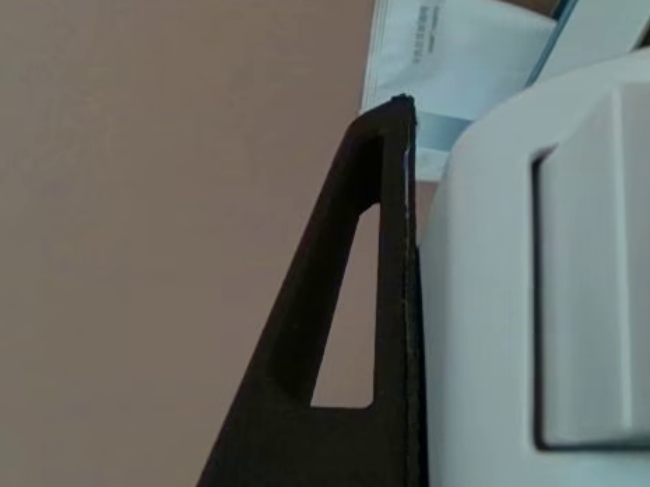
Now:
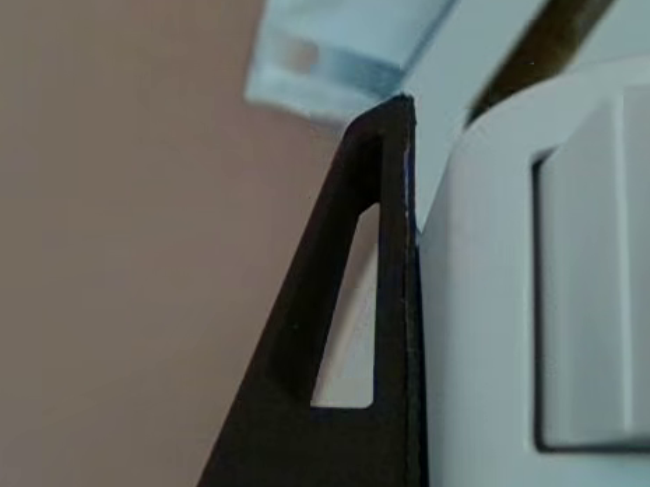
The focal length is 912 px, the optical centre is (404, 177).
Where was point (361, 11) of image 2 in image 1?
[456, 76]
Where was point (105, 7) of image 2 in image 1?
[219, 102]
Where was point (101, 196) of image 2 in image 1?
[229, 275]
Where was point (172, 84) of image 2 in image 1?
[285, 165]
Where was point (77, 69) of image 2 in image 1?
[198, 161]
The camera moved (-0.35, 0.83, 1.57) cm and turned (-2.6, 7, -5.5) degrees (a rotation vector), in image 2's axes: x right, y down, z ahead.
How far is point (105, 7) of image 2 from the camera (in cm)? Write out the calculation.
Same point in image 1: (219, 102)
Lens distortion: small
With the camera's turn undone = (219, 102) rotated by (2.6, -7, 5.5) degrees = (109, 33)
Shift in y = 33 − 7 = 26 px
Pixels from centre = 33 − 177 = -144 px
Depth = (focal length × move down − pixels from centre × move ahead) ÷ shift = (912 × 0.83 − (-144) × 1.57) ÷ 26 = (756.96 − (-226.08)) ÷ 26 = 983.04 ÷ 26 = 37.8 cm
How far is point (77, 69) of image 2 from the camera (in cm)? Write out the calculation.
Same point in image 1: (198, 161)
Lens distortion: small
With the camera's turn undone = (198, 161) rotated by (2.6, -7, 5.5) degrees = (81, 92)
Shift in y = 92 − 69 = 23 px
Pixels from centre = 92 − 177 = -85 px
Depth = (focal length × move down − pixels from centre × move ahead) ÷ shift = (912 × 0.83 − (-85) × 1.57) ÷ 23 = (756.96 − (-133.45)) ÷ 23 = 890.41 ÷ 23 = 38.7 cm
